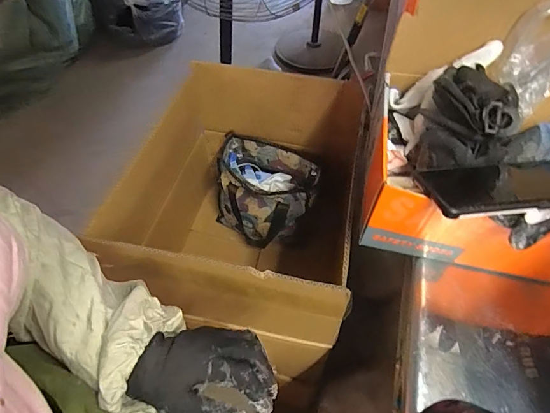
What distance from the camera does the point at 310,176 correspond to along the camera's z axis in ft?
2.906

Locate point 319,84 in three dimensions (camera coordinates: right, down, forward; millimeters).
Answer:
(93, -257, 773)

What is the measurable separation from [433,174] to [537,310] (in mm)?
245

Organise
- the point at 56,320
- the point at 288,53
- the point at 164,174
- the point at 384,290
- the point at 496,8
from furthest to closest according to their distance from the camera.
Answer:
the point at 288,53, the point at 384,290, the point at 164,174, the point at 496,8, the point at 56,320

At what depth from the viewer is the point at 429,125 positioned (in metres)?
0.395

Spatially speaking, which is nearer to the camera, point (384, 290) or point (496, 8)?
point (496, 8)

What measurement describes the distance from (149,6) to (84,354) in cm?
200.2

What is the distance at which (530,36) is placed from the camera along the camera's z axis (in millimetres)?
420

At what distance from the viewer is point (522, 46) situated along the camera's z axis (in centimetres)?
42.7

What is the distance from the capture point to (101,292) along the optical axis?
363 millimetres

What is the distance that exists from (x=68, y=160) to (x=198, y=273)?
1.315 meters

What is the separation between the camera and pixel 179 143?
0.804 metres

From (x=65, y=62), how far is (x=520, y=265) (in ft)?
5.962

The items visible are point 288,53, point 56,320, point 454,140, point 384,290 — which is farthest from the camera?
point 288,53

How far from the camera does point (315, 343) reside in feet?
1.980

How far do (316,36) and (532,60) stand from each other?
1924mm

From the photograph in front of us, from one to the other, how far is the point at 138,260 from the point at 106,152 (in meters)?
1.176

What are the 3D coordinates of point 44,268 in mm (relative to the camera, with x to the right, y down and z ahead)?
(-213, 57, 338)

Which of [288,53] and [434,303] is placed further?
[288,53]

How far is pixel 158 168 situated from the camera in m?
0.760

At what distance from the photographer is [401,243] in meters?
0.428

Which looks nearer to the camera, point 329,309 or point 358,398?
point 329,309

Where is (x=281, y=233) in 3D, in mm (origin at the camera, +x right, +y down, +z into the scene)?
(16, 66, 898)
